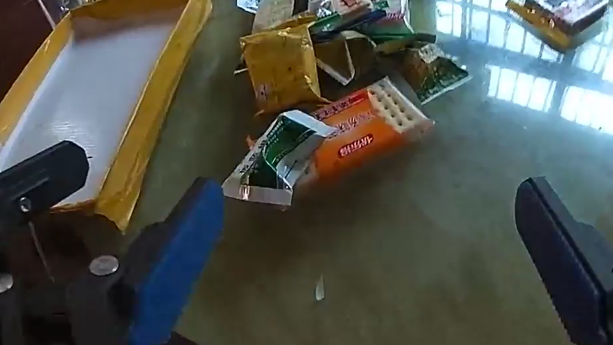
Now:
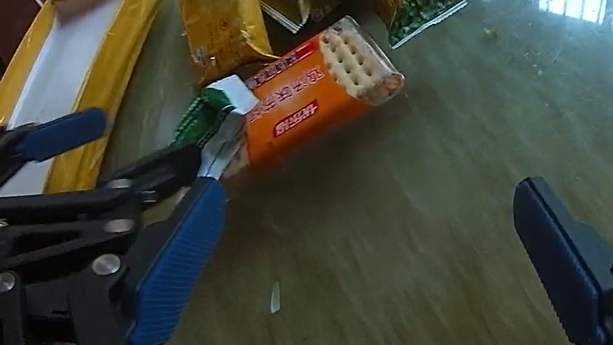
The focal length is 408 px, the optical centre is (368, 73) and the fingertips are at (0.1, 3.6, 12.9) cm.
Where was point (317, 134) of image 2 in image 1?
[369, 159]
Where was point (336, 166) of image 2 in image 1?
[366, 190]
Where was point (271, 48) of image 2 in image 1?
[321, 93]
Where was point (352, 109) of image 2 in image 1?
[397, 143]
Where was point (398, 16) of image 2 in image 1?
[427, 81]
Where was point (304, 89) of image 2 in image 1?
[360, 125]
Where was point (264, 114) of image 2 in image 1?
[328, 141]
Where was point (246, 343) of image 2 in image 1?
[291, 332]
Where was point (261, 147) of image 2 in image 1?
[329, 165]
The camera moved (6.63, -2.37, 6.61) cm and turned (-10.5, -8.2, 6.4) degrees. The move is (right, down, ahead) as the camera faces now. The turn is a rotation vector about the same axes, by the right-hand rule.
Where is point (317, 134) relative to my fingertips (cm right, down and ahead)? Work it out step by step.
Match in image 1: (369, 159)
Lens distortion: small
Corrected for the turn = (369, 159) rotated by (10.5, 8.2, -6.4) degrees = (433, 80)
Disparity in x = 433 - 317 = 116 px
Pixels from centre = 433 - 368 = 65 px
Depth = (focal length * move right - pixels from centre * move ahead) / disparity = (408 * 6.63 - 65 * 6.61) / 116 = (2705.04 - 429.65) / 116 = 2275.39 / 116 = 19.6 cm
Right of the camera = (x - centre x) * depth / focal length = (317 - 368) * 19.6 / 408 = -2.5 cm
Down from the camera = (y - centre y) * depth / focal length = (134 - 73) * 19.6 / 408 = 2.9 cm
Offset = (right, down, depth) - fingertips = (-2.5, 2.9, 19.6) - (0.1, 3.6, 12.9) = (-2.6, -0.7, 6.7) cm
Is that point where the fingertips would close? no
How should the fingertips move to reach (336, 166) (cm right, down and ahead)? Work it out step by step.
Match in image 1: (366, 190)
Lens distortion: small
Corrected for the turn = (366, 190) rotated by (10.5, 8.2, -6.4) degrees = (433, 109)
Disparity in x = 433 - 336 = 97 px
Pixels from centre = 433 - 368 = 65 px
Depth = (focal length * move right - pixels from centre * move ahead) / disparity = (408 * 6.63 - 65 * 6.61) / 97 = (2705.04 - 429.65) / 97 = 2275.39 / 97 = 23.5 cm
Right of the camera = (x - centre x) * depth / focal length = (336 - 368) * 23.5 / 408 = -1.8 cm
Down from the camera = (y - centre y) * depth / focal length = (166 - 73) * 23.5 / 408 = 5.4 cm
Offset = (right, down, depth) - fingertips = (-1.8, 5.4, 23.5) - (0.1, 3.6, 12.9) = (-1.9, 1.8, 10.6) cm
Is that point where the fingertips would close? no
